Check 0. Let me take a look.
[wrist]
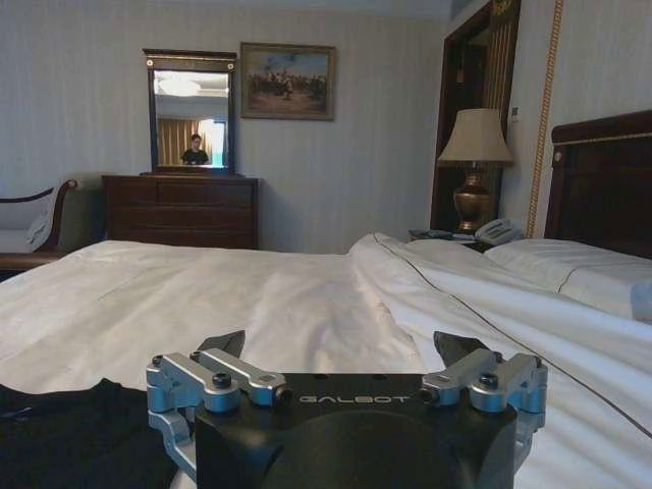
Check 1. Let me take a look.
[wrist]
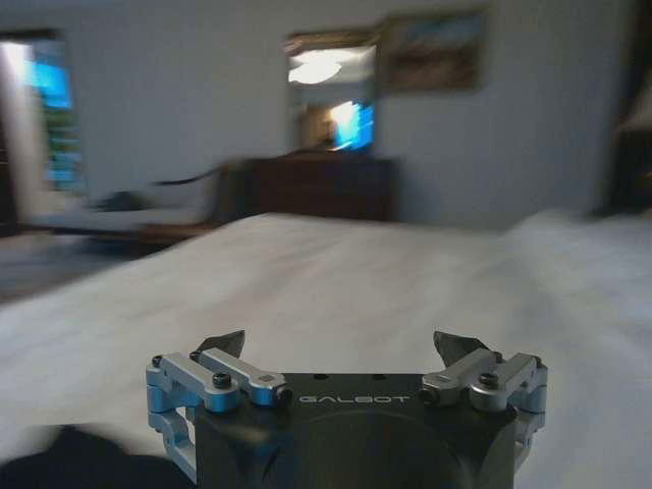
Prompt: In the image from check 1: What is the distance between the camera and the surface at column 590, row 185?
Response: 310.9 cm or so.

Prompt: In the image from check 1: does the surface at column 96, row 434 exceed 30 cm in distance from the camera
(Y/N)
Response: Y

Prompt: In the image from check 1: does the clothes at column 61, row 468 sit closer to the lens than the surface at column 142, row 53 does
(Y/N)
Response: Y

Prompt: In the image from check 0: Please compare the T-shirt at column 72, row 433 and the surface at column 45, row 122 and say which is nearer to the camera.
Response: The T-shirt at column 72, row 433, by the look of it.

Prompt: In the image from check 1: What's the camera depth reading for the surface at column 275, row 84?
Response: About 346.6 cm from the camera.

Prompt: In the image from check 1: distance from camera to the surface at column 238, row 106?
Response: Looks like 358.4 cm.

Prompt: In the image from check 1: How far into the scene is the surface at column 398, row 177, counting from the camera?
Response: About 342.3 cm.

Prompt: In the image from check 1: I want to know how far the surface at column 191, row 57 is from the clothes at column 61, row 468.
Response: Around 387.3 cm, point to point.

